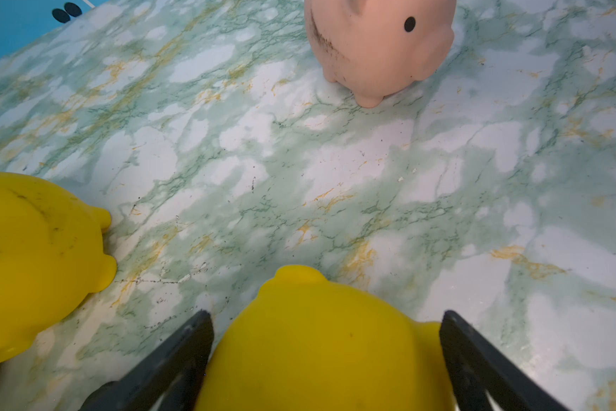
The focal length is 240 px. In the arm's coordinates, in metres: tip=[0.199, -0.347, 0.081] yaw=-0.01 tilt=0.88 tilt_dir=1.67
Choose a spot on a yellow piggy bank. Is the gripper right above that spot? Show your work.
Yellow piggy bank: pixel (318, 349)
Where the gripper would land: (321, 324)
Error right in the image ≈ 0.003 m
Error up in the image ≈ -0.005 m
Image right, in the arm's axes = (cos(yaw), sin(yaw)) = (cos(-0.01), sin(-0.01)) = (1.000, -0.010)
Image up, in the arm's axes = (-sin(yaw), cos(yaw)) = (0.010, 1.000)
Move = error right × image right + error up × image up = 0.003 × (1.000, -0.010) + (-0.005) × (0.010, 1.000) = (0.003, -0.005) m
Target = tip + move = (0.199, -0.347) + (0.003, -0.005) = (0.202, -0.352) m
Distance to move = √(0.003² + (-0.005)²) = 0.006 m
Lined up (within 0.02 m)? 0.006 < 0.02, so yes
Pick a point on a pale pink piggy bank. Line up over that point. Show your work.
Pale pink piggy bank: pixel (379, 34)
Where the gripper would land: (321, 324)
Error right in the image ≈ 0.038 m
Error up in the image ≈ 0.153 m
Image right, in the arm's axes = (cos(yaw), sin(yaw)) = (cos(-0.01), sin(-0.01)) = (1.000, -0.010)
Image up, in the arm's axes = (-sin(yaw), cos(yaw)) = (0.010, 1.000)
Move = error right × image right + error up × image up = 0.038 × (1.000, -0.010) + 0.153 × (0.010, 1.000) = (0.040, 0.153) m
Target = tip + move = (0.199, -0.347) + (0.040, 0.153) = (0.239, -0.194) m
Distance to move = √(0.040² + 0.153²) = 0.158 m
Lined up already (within 0.02 m)? 0.158 ≥ 0.02, so no
